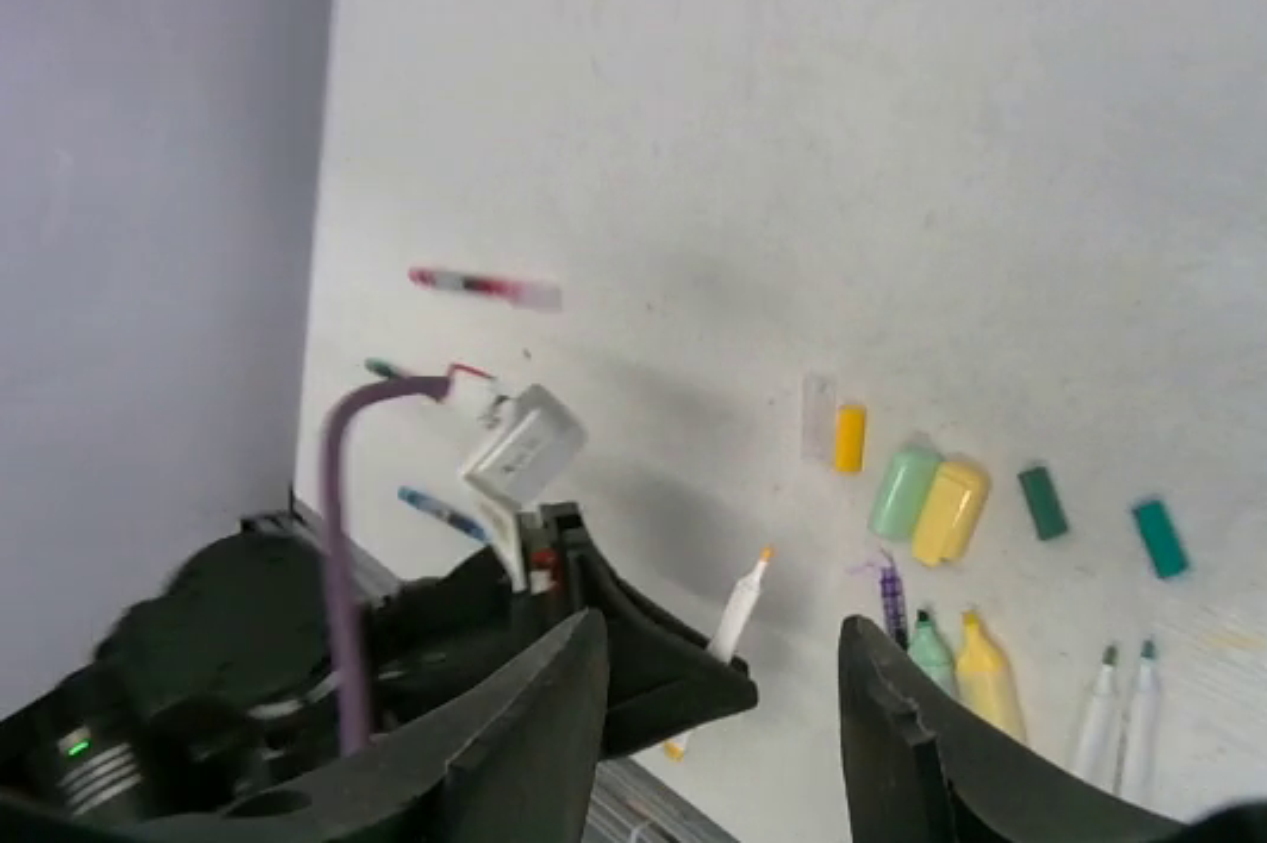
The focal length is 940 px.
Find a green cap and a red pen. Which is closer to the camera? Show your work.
Green cap: at (903, 491), depth ≈ 41.4 cm
Red pen: at (487, 286), depth ≈ 58.4 cm
Compare the depths: 41.4 < 58.4
Closer: green cap
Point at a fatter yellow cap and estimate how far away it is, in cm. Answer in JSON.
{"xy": [949, 513], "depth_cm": 40.6}
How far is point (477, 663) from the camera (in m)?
0.367
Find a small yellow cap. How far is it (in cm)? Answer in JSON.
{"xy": [849, 436], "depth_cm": 44.3}
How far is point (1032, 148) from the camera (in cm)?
37.7
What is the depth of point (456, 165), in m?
0.588
